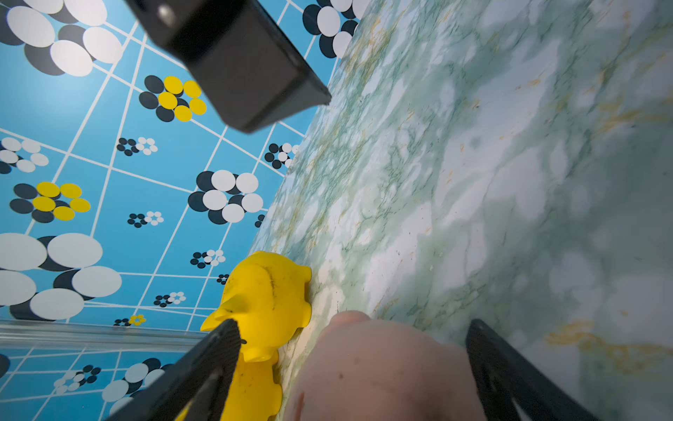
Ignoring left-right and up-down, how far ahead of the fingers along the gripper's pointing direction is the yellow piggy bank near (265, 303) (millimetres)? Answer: Around 115 millimetres forward.
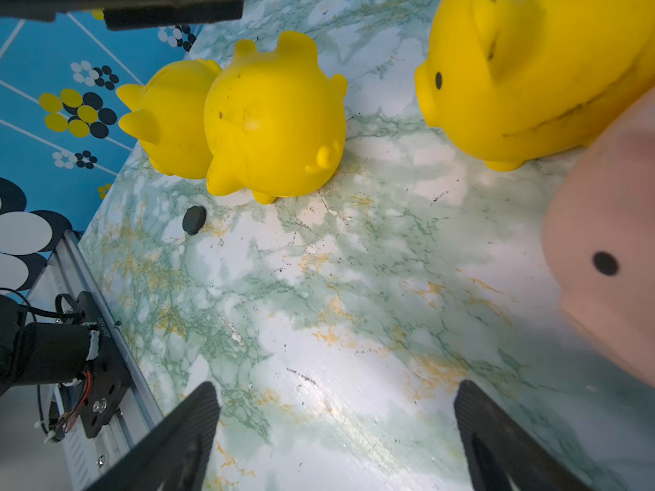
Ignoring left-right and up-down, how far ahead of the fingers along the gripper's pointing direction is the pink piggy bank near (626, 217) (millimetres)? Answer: Around 15 millimetres forward.
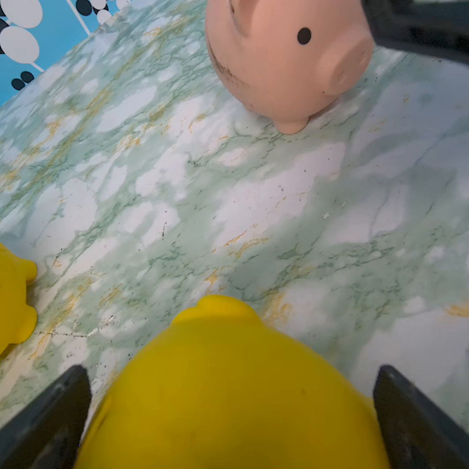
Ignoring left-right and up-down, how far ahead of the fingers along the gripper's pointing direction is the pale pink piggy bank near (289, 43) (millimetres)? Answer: Around 121 millimetres forward.
